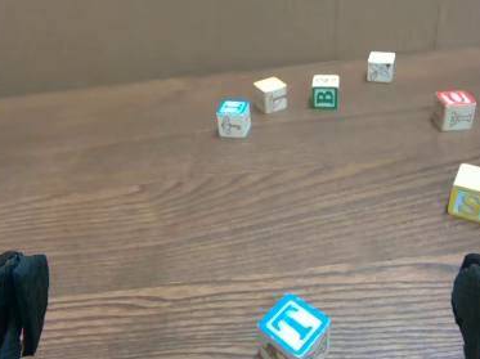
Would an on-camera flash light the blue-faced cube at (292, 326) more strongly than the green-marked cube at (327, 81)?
Yes

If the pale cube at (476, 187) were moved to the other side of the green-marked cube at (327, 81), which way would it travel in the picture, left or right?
Left

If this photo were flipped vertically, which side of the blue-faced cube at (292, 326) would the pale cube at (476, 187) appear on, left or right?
Right

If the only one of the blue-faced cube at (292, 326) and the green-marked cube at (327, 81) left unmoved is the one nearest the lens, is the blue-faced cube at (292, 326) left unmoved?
Yes

